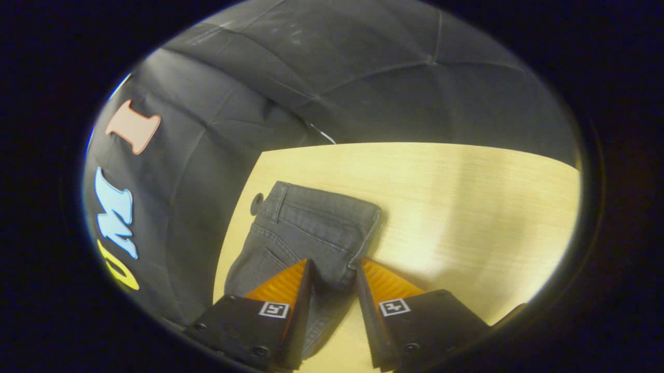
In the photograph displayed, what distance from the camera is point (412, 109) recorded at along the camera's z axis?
34.7cm

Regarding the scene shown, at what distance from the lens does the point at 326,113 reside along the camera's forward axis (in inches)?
18.76

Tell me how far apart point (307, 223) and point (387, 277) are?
10.6cm

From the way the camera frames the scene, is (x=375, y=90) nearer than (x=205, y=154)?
Yes

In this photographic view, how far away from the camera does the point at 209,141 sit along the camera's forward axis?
43.8cm

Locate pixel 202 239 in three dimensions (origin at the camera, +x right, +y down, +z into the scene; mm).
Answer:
(-499, 205, 455)

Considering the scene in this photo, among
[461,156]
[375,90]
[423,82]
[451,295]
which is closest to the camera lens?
[451,295]

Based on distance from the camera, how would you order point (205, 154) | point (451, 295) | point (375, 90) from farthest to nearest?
point (205, 154)
point (375, 90)
point (451, 295)

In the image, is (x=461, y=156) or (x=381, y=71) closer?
(x=461, y=156)

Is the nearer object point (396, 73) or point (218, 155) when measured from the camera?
point (396, 73)

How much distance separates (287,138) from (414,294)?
66.8cm

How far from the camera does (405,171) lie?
0.154 m

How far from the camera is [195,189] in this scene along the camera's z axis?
16.96 inches

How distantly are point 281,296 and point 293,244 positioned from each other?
96 mm

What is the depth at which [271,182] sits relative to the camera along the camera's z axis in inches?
13.06

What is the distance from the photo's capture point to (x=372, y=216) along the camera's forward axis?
0.142 meters

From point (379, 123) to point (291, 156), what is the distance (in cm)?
29.8

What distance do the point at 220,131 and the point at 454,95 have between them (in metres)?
0.725

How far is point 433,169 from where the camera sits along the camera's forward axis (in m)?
0.135

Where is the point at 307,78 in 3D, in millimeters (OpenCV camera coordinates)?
(-71, -354, 350)

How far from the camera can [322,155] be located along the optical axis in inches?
9.97

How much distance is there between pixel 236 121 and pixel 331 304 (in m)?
0.642

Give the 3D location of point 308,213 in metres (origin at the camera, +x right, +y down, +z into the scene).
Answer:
(-0.028, 0.028, 0.183)
